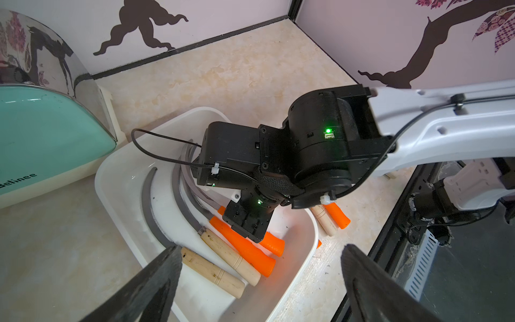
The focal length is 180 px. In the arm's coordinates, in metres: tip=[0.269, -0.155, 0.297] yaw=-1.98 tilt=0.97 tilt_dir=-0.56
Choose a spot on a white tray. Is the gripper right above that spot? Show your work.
White tray: pixel (201, 302)
Where the gripper would land: (227, 256)
Offset right in the picture ~ -0.038 m
Offset up in the picture ~ -0.063 m
Picture right, in the arm's axes = (cos(yaw), sin(yaw)) = (cos(-1.98), sin(-1.98)) = (-0.398, -0.917)
Picture up, in the arm's axes = (-sin(yaw), cos(yaw)) = (0.917, -0.398)
Move = offset right * picture right + offset up * picture up = -0.038 * (-0.398, -0.917) + (-0.063) * (0.917, -0.398) = (-0.043, 0.060) m
New position = tip + move = (0.269, -0.155) + (-0.043, 0.060) = (0.226, -0.095) m
Length of the move = sqrt((-0.043)**2 + 0.060**2) = 0.074 m
Lined up (within 0.02 m)? 0.074 >= 0.02, so no
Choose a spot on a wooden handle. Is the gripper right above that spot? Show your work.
Wooden handle: pixel (236, 262)
Where the gripper would land: (227, 256)
Offset right in the picture ~ 0.017 m
Offset up in the picture ~ -0.008 m
Picture right, in the arm's axes = (cos(yaw), sin(yaw)) = (cos(-1.98), sin(-1.98)) = (-0.398, -0.917)
Picture up, in the arm's axes = (-sin(yaw), cos(yaw)) = (0.917, -0.398)
Move = offset right * picture right + offset up * picture up = 0.017 * (-0.398, -0.917) + (-0.008) * (0.917, -0.398) = (-0.014, -0.012) m
New position = tip + move = (0.269, -0.155) + (-0.014, -0.012) = (0.255, -0.167) m
Length of the move = sqrt((-0.014)**2 + (-0.012)**2) = 0.018 m
Lined up (within 0.02 m)? 0.018 < 0.02, so yes
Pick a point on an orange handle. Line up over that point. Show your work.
Orange handle: pixel (251, 253)
Where the gripper would land: (227, 256)
Offset right in the picture ~ 0.042 m
Offset up in the picture ~ 0.005 m
Picture right, in the arm's axes = (cos(yaw), sin(yaw)) = (cos(-1.98), sin(-1.98)) = (-0.398, -0.917)
Picture up, in the arm's axes = (-sin(yaw), cos(yaw)) = (0.917, -0.398)
Move = offset right * picture right + offset up * picture up = 0.042 * (-0.398, -0.917) + 0.005 * (0.917, -0.398) = (-0.012, -0.041) m
New position = tip + move = (0.269, -0.155) + (-0.012, -0.041) = (0.257, -0.196) m
Length of the move = sqrt((-0.012)**2 + (-0.041)**2) = 0.043 m
Lined up already (within 0.02 m)? 0.043 >= 0.02, so no
